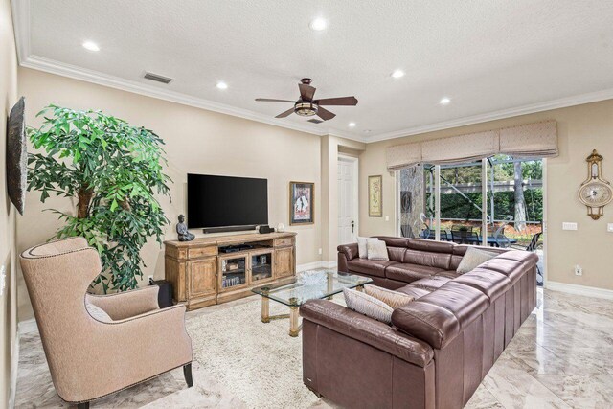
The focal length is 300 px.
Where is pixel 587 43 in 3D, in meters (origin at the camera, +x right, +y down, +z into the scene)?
(2.81, -1.61, 3.04)

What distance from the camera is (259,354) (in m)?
2.87

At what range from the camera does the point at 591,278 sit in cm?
454

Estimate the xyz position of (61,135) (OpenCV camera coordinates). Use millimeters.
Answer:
(-2242, -632, 2791)

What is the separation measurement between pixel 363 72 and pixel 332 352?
10.3 ft

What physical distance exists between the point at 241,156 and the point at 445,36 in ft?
11.4

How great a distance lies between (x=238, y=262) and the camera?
459cm

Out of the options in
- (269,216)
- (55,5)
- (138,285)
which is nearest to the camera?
(55,5)

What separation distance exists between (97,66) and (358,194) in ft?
18.4

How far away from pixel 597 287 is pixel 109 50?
7.08 m

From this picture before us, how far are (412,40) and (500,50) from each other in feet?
3.30

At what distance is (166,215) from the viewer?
172 inches

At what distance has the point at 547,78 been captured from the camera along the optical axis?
12.8 feet

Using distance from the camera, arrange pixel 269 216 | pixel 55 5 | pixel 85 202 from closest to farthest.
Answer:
1. pixel 55 5
2. pixel 85 202
3. pixel 269 216

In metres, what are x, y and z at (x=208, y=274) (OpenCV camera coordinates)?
(-1.35, 0.96, 4.18)

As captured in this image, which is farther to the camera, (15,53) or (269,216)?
(269,216)

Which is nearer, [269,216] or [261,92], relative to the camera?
[261,92]

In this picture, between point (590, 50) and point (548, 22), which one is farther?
point (590, 50)

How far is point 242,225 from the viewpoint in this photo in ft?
16.8

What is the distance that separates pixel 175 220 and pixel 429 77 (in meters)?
3.97

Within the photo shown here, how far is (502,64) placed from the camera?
3.50 meters

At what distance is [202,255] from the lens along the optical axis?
4.12 m

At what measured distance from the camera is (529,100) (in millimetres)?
4727
